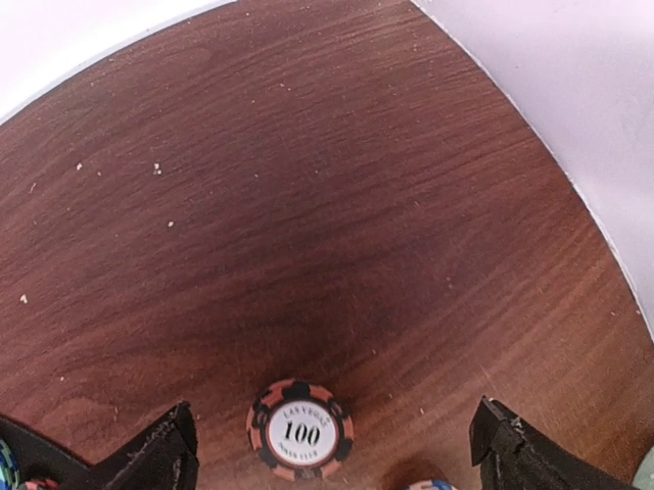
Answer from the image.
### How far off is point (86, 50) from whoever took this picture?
20.1cm

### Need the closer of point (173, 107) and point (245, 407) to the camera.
Point (245, 407)

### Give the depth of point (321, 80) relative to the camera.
19.4cm

